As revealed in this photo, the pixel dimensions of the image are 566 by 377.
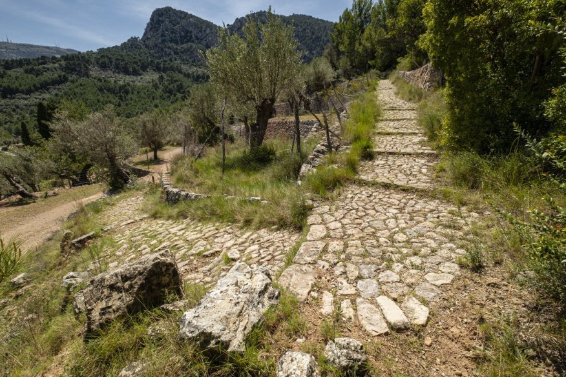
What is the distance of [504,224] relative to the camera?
3346 mm

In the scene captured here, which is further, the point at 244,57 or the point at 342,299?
the point at 244,57

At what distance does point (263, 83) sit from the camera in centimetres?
1081

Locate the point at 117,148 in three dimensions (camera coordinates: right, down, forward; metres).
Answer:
(-11.55, -2.79, 16.58)

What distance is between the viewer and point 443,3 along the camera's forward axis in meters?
5.48

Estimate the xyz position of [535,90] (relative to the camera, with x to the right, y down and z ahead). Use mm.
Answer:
(4832, -1890, 4537)

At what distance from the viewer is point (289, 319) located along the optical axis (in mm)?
2404

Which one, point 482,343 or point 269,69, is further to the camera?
point 269,69

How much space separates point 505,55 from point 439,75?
9041 millimetres

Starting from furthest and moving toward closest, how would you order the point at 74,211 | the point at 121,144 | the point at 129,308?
the point at 121,144, the point at 74,211, the point at 129,308

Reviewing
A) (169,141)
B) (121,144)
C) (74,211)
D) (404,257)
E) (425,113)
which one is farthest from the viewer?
(169,141)

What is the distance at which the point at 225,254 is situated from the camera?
430 centimetres

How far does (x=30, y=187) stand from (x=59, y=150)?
469 cm

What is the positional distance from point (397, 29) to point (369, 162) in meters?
24.7

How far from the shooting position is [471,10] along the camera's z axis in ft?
17.2

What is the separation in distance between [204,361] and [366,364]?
1.34 meters

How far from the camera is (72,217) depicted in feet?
34.3

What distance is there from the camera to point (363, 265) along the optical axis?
3207 millimetres

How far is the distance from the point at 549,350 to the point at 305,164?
6.14m

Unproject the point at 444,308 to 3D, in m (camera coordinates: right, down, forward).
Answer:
(1.63, 1.21, 2.40)

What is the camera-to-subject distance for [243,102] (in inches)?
465

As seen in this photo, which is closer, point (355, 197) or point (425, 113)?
point (355, 197)

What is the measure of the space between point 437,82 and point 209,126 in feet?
63.1
